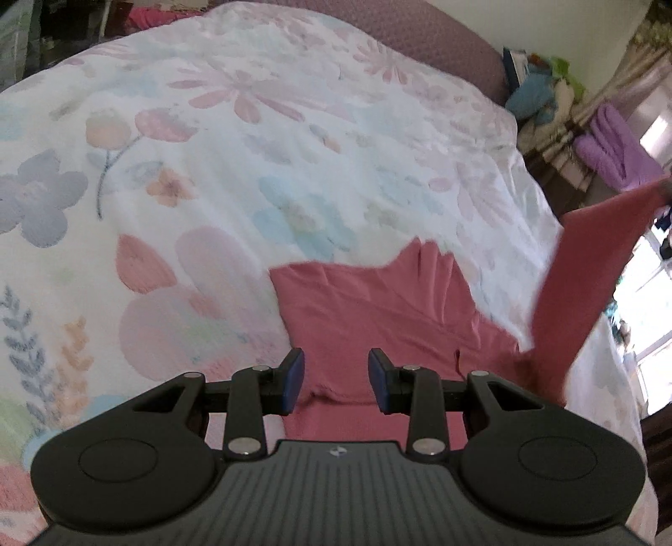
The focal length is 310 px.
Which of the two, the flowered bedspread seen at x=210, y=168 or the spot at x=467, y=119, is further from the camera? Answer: spot at x=467, y=119
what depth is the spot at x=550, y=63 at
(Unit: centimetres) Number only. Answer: 136.8
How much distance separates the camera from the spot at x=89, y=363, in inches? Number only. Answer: 7.6
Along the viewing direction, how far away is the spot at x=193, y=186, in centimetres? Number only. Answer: 36.2
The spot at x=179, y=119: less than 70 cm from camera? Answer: yes
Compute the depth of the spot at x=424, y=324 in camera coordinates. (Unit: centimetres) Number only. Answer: 39.5
